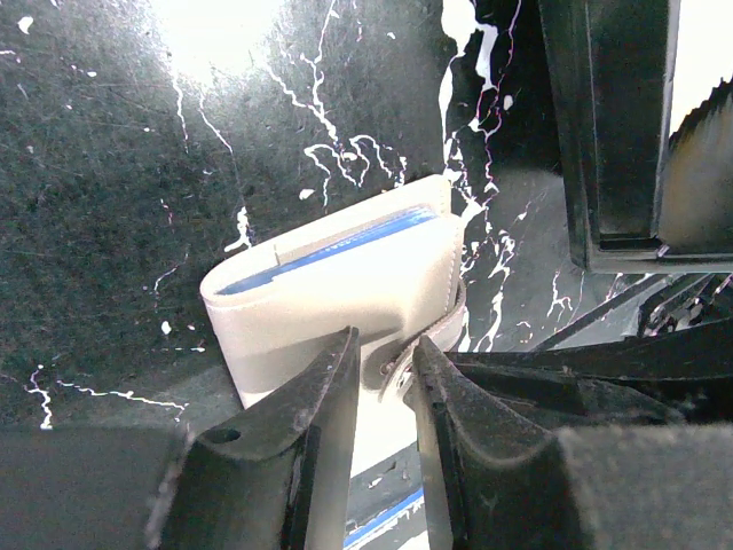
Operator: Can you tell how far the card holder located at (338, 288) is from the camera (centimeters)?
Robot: It's about 13.4 centimeters away.
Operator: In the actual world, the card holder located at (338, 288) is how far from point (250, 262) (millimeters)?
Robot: Around 24 millimeters, point to point.
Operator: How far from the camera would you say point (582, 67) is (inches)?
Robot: I'd say 4.6 inches.
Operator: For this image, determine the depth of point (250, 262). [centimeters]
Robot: About 13.1 centimeters.
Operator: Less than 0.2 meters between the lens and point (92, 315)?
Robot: Yes.
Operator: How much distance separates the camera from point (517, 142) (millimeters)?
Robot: 167 millimeters.
